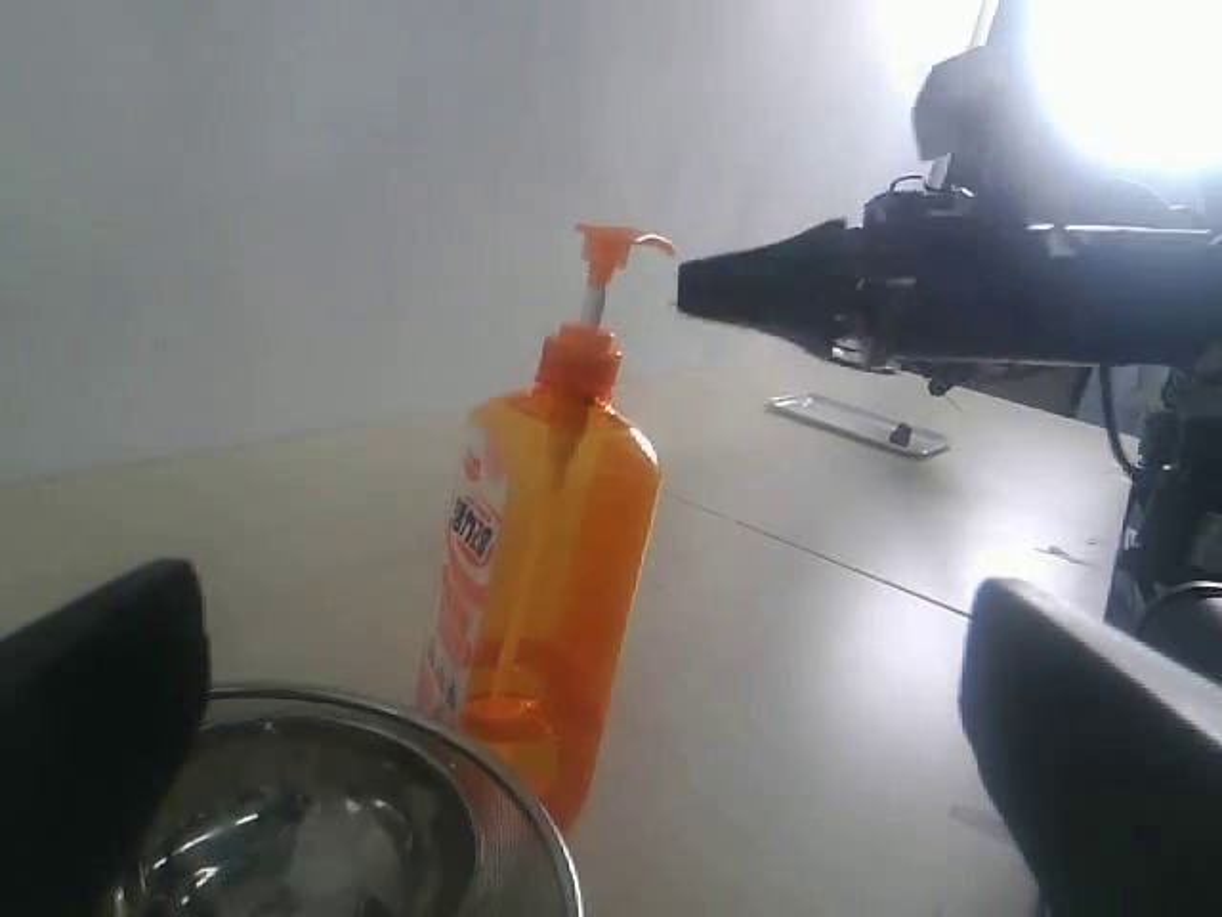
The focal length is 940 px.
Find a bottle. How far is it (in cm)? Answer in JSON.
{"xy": [543, 554], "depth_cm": 36.5}
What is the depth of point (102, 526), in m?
0.658
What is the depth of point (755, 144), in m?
1.420
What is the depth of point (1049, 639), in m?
0.103
